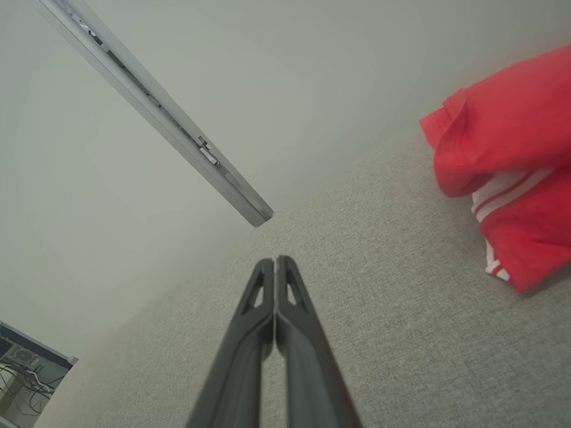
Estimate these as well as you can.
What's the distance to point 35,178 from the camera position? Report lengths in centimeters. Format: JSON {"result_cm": 76.2}
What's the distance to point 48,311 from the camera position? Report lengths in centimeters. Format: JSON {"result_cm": 100.0}
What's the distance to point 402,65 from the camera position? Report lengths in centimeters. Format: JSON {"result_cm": 64.9}
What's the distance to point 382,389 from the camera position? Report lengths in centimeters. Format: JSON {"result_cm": 18.9}
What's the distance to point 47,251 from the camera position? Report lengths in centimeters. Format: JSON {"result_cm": 87.4}
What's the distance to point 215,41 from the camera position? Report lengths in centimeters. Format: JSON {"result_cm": 63.2}
